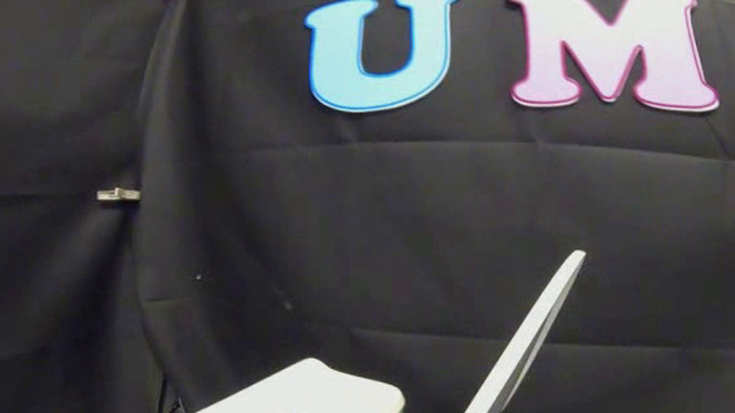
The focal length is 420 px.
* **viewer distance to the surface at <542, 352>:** 0.652 meters
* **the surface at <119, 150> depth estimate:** 0.894 meters
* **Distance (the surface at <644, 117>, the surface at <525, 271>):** 0.370 meters
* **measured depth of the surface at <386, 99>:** 0.790 meters
